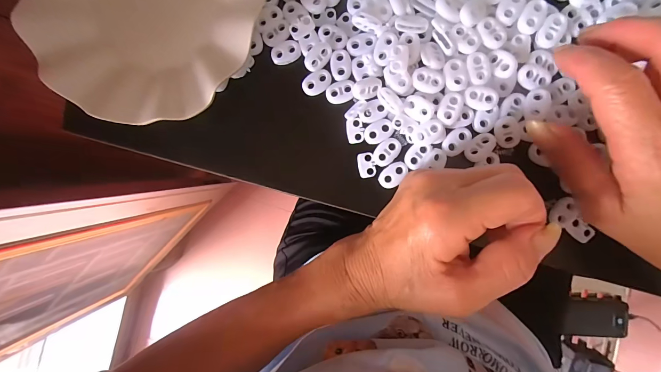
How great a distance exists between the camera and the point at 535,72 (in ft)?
0.68

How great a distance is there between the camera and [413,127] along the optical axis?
0.721 ft

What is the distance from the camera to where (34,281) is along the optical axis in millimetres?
517

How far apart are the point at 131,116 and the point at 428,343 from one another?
0.955 feet

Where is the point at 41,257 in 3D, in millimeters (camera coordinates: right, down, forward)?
(-473, 117, 501)

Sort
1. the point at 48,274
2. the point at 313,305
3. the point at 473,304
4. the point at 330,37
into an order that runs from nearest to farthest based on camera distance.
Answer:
the point at 473,304 < the point at 313,305 < the point at 330,37 < the point at 48,274

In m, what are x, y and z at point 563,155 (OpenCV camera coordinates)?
(0.135, -0.018, 0.177)

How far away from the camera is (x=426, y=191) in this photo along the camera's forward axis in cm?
16.2

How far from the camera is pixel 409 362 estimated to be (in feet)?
0.77

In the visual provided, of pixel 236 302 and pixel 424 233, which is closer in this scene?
pixel 424 233

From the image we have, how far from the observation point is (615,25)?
0.17 meters

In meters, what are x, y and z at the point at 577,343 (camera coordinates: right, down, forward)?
(0.519, 0.332, 0.643)

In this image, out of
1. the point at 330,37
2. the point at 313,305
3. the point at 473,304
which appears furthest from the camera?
the point at 330,37

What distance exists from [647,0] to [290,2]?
238 millimetres

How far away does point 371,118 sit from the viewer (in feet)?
0.73

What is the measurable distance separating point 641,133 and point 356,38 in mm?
170

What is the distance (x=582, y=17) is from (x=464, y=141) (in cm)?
11.0

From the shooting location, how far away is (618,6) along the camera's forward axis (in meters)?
0.20

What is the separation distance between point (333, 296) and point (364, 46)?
0.576 feet

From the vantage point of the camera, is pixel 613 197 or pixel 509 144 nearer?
pixel 613 197

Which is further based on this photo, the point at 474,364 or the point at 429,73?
the point at 474,364

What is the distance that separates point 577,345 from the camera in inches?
25.08

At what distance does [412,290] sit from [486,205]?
6.0 cm
